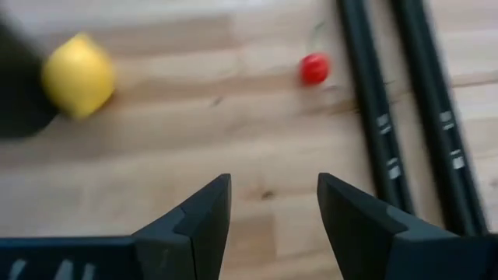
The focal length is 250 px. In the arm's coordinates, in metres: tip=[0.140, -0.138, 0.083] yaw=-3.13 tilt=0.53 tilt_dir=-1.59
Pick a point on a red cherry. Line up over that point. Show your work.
Red cherry: pixel (315, 68)
Spot straight below the gripper: (265, 184)
Gap right in the image ≈ 0.042 m
Gap up in the image ≈ 0.097 m
Image right, in the arm's axes = (cos(yaw), sin(yaw)) = (cos(-3.13), sin(-3.13)) = (-1.000, -0.012)
Image up, in the arm's axes = (-sin(yaw), cos(yaw)) = (0.012, -1.000)
Move = gap right · image right + gap up · image up = 0.042 · (-1.000, -0.012) + 0.097 · (0.012, -1.000) = (-0.041, -0.098) m
Target = tip + move = (0.140, -0.138) + (-0.041, -0.098) = (0.099, -0.236) m
Length of the move = √((-0.041)² + (-0.098)²) = 0.106 m
Lined up already (within 0.02 m)? 0.106 ≥ 0.02, so no
